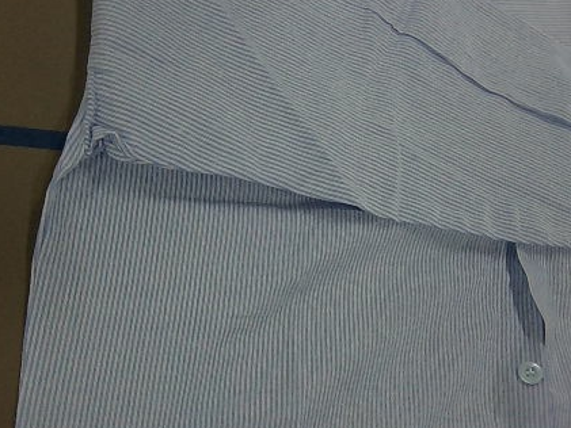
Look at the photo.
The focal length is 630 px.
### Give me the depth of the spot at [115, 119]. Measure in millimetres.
314 millimetres.

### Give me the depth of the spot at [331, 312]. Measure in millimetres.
333 millimetres.

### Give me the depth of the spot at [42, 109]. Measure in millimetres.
309 millimetres.

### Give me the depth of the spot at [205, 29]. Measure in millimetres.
349 millimetres.

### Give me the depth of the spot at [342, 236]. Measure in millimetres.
344 millimetres.

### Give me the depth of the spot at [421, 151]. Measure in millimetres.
373 millimetres.

